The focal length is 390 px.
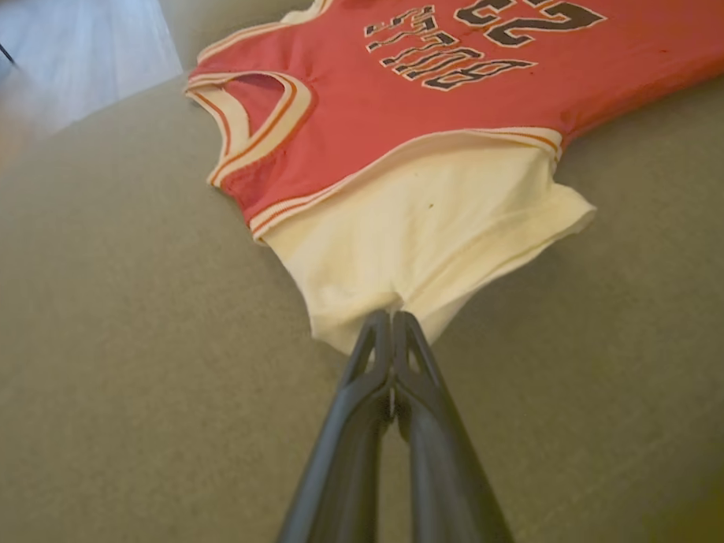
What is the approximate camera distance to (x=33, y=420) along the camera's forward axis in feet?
0.624

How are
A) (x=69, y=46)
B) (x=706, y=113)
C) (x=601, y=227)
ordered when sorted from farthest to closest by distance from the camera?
(x=69, y=46), (x=706, y=113), (x=601, y=227)

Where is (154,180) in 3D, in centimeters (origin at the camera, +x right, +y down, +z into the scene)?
(-14.3, -6.3, 27.7)

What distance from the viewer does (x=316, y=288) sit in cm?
16.4

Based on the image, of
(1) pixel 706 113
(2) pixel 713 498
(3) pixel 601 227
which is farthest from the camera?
(1) pixel 706 113

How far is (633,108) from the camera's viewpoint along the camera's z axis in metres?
0.221

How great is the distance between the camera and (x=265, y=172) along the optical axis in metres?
0.242

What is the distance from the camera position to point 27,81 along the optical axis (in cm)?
157.7

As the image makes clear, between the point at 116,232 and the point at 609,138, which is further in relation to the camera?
the point at 116,232

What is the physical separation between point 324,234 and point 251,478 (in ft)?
0.362

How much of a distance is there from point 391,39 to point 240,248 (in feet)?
0.729

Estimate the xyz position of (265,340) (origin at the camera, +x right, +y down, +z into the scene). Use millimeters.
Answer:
(-46, 33, 186)

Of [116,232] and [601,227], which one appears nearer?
[601,227]

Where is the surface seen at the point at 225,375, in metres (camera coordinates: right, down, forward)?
(-0.063, 0.048, 0.180)

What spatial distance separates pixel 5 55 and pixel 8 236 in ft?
7.277

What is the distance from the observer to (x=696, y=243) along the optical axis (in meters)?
0.177

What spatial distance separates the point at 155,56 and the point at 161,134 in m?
1.454

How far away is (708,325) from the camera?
0.161 meters

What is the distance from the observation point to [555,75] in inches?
9.49

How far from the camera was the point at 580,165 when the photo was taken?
0.209 meters

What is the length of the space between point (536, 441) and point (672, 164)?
0.559 feet

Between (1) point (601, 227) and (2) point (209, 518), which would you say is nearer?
(2) point (209, 518)

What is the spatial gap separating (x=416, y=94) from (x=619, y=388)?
213mm
